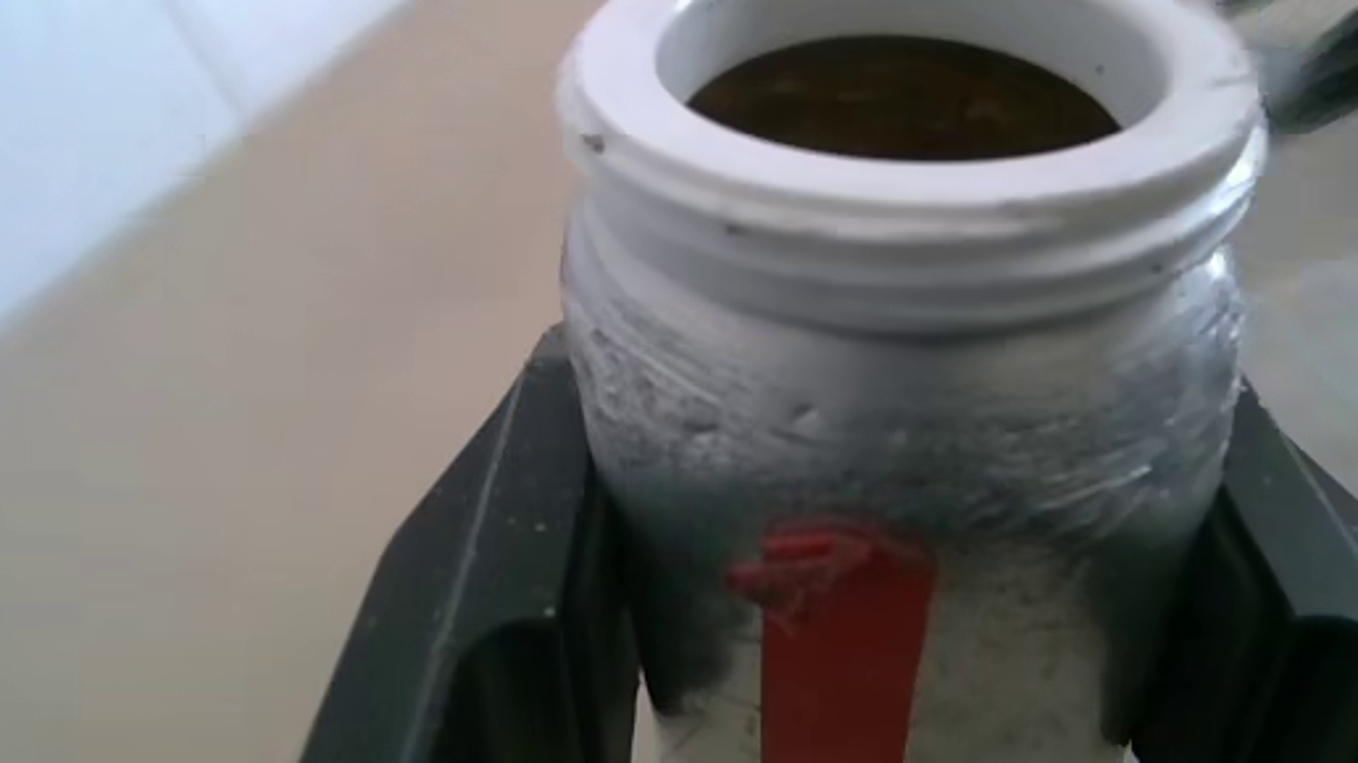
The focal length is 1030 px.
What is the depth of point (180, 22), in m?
0.619
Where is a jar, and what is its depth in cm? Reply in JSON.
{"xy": [906, 403], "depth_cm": 5.4}
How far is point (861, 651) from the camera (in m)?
0.062
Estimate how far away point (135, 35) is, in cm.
59.8
